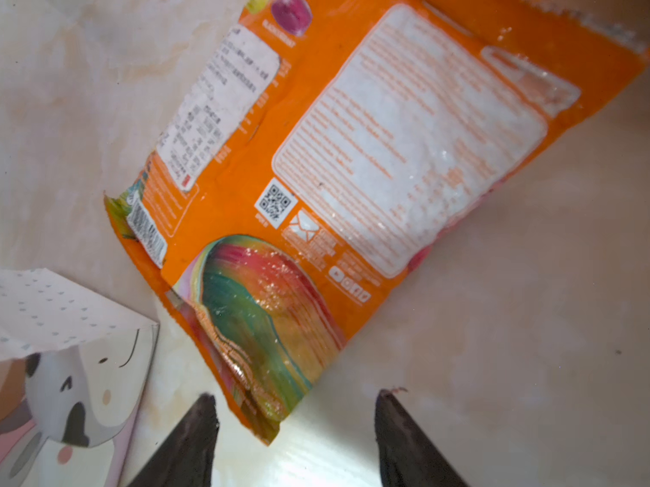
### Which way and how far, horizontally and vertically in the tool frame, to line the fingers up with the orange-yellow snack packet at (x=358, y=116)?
The gripper should go 2.2cm right and 8.0cm up.

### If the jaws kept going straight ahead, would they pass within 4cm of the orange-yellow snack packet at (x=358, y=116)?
no

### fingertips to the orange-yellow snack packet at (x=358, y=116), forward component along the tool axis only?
3.5cm more.

